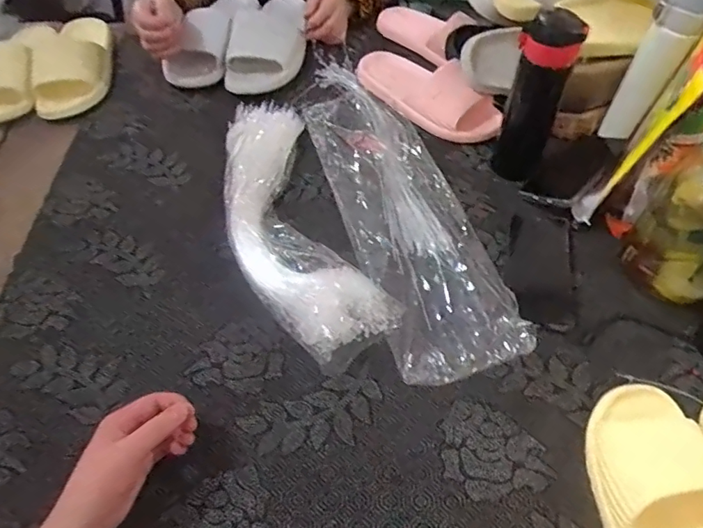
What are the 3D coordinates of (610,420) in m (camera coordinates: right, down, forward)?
(0.249, 0.150, 0.500)

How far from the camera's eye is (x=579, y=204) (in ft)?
2.17

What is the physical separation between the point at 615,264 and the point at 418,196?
25.5 centimetres

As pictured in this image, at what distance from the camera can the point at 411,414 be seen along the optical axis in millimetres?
525

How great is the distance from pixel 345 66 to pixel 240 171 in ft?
0.97

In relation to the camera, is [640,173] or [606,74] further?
[606,74]

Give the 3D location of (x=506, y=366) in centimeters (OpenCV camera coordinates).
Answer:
(16.4, 10.8, 55.0)

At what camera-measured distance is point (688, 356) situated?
55.7cm

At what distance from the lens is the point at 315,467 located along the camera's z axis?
19.53 inches

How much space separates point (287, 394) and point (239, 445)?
0.07m

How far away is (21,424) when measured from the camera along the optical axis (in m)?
0.53

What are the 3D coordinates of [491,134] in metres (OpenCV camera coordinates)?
(0.211, -0.195, 0.785)

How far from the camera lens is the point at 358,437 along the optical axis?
1.682ft

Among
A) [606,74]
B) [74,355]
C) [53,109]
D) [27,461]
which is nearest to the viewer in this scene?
[27,461]

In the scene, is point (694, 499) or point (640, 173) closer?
point (694, 499)

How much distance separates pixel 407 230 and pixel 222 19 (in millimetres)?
479

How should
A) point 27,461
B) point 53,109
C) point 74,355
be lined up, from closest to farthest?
point 27,461 → point 74,355 → point 53,109

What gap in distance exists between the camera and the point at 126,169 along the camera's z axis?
706 mm

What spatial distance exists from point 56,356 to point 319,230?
0.33 metres

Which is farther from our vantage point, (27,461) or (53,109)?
(53,109)

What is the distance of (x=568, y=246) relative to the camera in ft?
2.10

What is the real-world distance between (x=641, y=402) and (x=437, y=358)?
0.20 m

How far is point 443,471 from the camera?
1.614ft
